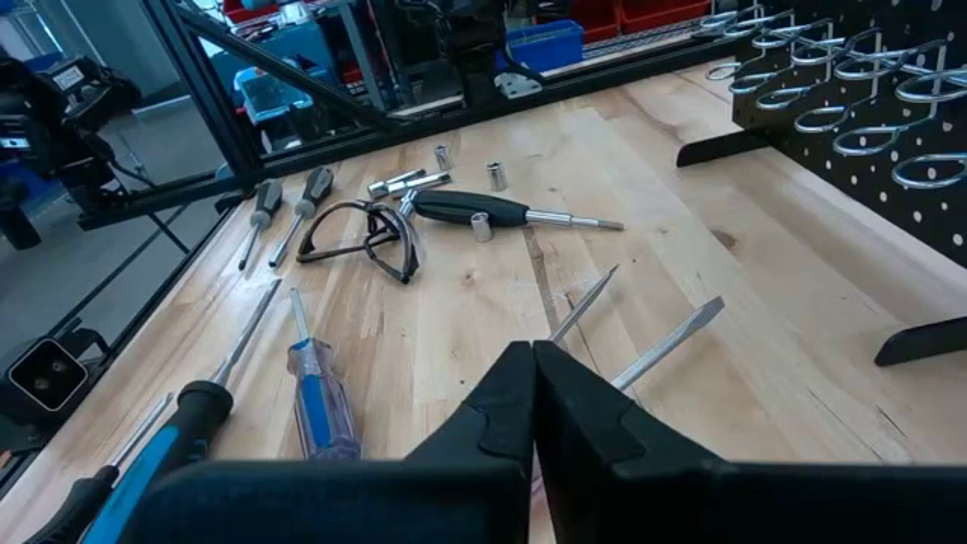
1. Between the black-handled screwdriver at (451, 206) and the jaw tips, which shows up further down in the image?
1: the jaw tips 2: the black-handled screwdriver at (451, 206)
1: the jaw tips
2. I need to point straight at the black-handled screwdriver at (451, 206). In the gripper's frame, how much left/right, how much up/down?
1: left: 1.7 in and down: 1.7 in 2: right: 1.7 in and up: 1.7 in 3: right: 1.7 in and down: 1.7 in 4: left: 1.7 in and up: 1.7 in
1: left: 1.7 in and down: 1.7 in
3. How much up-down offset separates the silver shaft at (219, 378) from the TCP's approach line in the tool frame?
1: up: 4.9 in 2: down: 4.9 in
2: down: 4.9 in
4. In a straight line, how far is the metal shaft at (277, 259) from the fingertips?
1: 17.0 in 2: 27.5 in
1: 17.0 in
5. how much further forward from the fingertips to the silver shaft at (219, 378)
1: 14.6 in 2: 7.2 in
2: 7.2 in
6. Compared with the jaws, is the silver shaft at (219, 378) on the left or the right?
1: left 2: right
1: left
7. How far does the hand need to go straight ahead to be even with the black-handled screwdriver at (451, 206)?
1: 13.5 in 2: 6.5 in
1: 13.5 in
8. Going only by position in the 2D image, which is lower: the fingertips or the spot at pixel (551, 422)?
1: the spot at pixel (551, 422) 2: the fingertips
1: the spot at pixel (551, 422)
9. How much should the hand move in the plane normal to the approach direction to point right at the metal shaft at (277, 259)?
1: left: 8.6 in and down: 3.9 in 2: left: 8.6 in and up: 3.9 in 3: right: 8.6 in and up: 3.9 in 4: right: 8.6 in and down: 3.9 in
1: left: 8.6 in and down: 3.9 in
